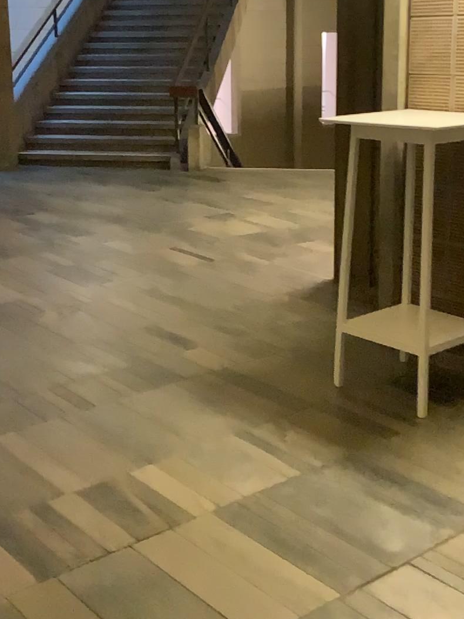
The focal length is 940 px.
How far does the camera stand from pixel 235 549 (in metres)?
2.88

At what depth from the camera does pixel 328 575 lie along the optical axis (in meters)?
2.74

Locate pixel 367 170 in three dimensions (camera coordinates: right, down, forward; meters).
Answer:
(0.65, -0.66, 4.43)

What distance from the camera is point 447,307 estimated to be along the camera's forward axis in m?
4.32

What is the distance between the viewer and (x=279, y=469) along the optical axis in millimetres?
3383

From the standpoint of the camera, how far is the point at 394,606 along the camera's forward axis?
2590 mm

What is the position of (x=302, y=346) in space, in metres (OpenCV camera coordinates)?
(0.34, 0.18, 4.62)

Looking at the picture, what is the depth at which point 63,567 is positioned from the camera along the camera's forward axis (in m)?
2.80

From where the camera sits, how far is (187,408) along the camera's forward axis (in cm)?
392

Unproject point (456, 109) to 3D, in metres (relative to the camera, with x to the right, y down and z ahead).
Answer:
(0.98, -0.88, 4.03)

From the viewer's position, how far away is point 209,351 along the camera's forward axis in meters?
4.58

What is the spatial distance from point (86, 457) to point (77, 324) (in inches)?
61.4

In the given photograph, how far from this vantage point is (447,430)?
3.67 m
